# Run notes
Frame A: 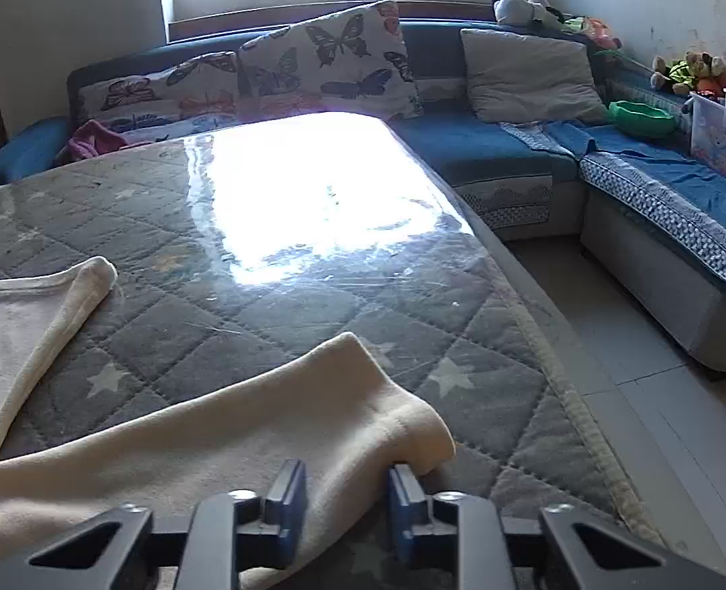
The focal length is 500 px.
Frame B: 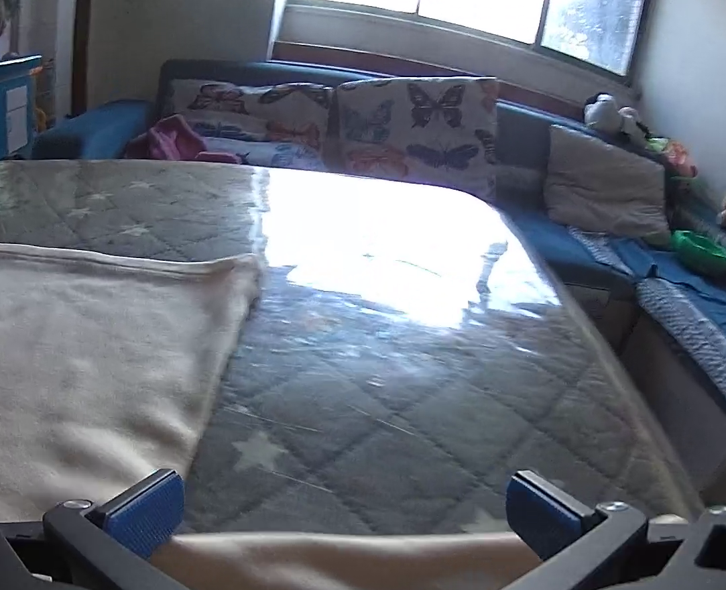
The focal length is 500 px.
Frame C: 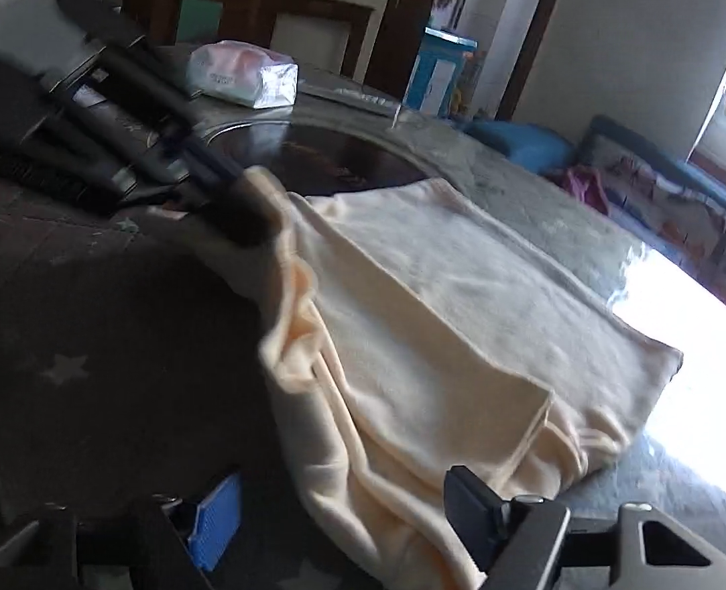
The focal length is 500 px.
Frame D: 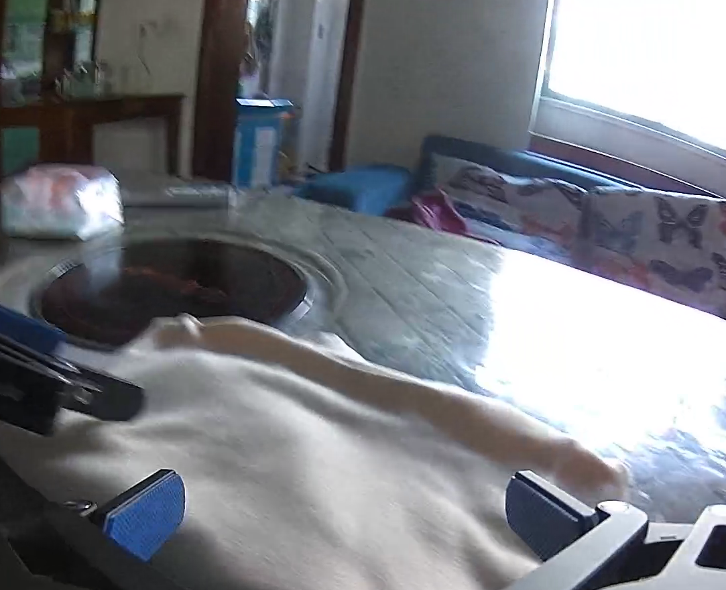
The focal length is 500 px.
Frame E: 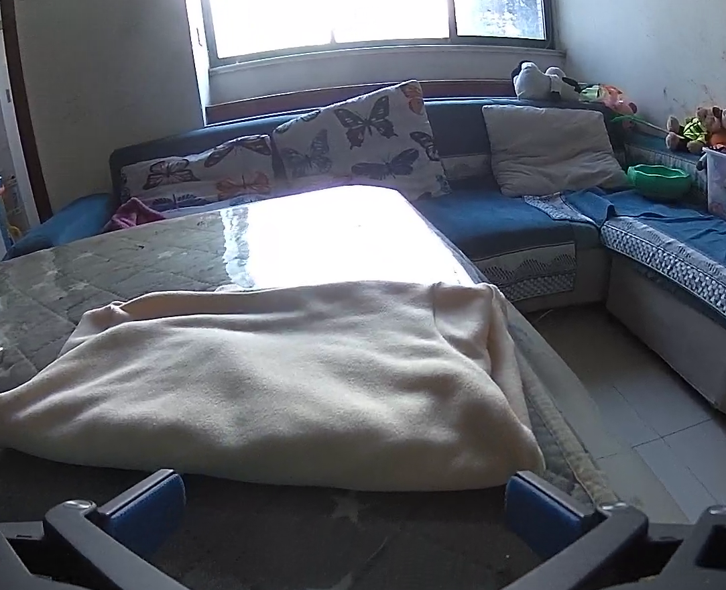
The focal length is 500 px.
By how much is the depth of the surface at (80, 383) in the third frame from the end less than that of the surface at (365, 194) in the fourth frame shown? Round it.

49 inches.

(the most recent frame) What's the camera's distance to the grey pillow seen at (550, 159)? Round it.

76 inches.

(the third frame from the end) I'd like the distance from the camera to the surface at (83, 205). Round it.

6 inches.

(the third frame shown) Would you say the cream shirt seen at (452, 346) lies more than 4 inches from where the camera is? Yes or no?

Yes.

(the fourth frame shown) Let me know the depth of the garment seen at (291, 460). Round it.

7 inches.

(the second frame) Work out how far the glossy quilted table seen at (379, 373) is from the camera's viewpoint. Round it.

10 inches.

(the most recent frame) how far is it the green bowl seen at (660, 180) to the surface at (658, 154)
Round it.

13 inches.

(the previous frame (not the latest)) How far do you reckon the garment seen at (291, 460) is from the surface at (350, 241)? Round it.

15 inches.

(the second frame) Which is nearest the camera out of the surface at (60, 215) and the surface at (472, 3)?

The surface at (60, 215).

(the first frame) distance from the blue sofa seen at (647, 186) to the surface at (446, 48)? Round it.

40 inches.

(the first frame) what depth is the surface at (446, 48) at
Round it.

73 inches.

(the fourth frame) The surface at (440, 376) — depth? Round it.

12 inches.

